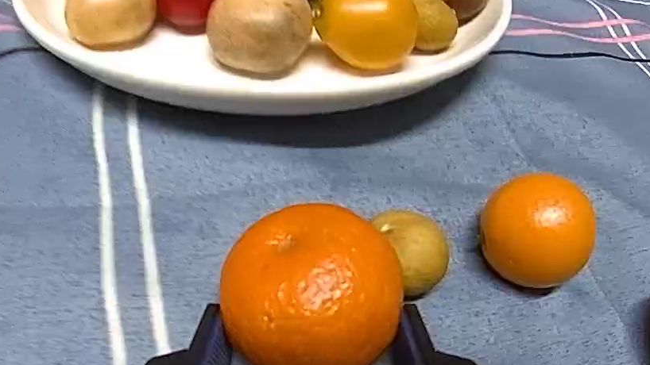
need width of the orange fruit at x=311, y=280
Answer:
4.3cm
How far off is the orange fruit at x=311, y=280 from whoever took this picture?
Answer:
10.3cm
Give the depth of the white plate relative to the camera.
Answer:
14.8cm
